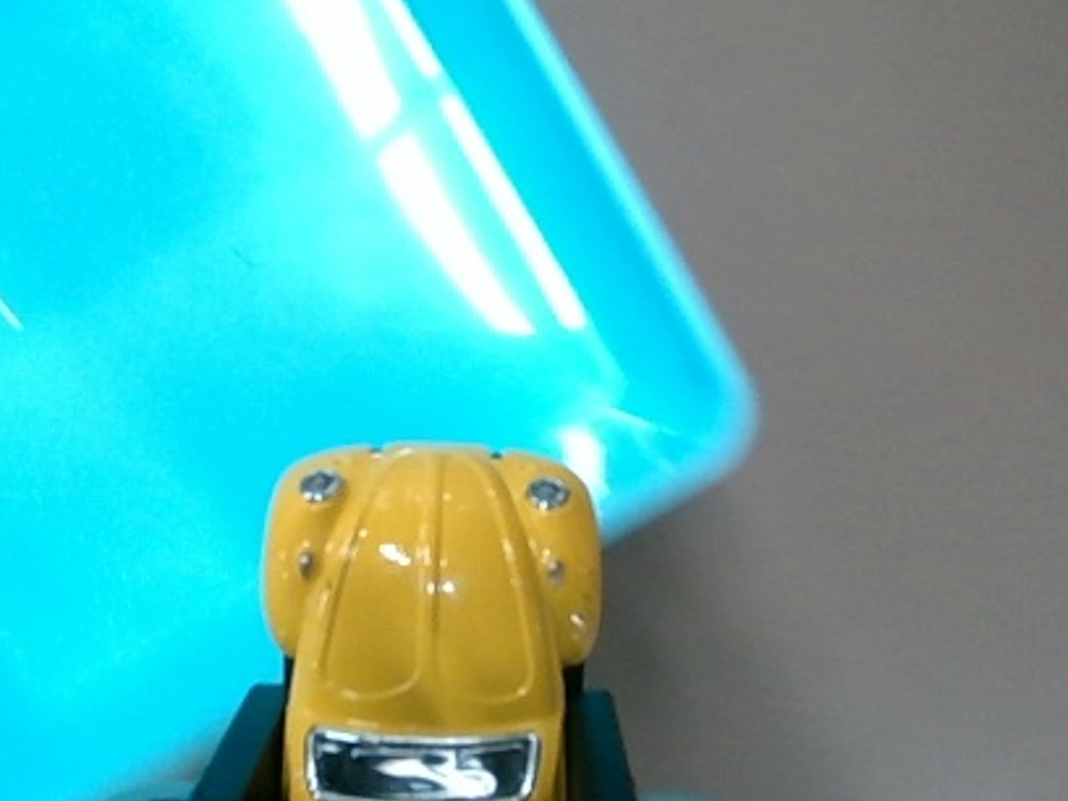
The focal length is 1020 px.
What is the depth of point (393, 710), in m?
0.132
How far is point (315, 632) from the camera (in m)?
0.136
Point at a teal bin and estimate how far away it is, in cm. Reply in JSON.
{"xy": [126, 145], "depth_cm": 29.9}
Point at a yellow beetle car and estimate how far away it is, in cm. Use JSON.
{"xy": [427, 571], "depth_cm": 13.6}
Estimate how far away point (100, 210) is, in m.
0.299
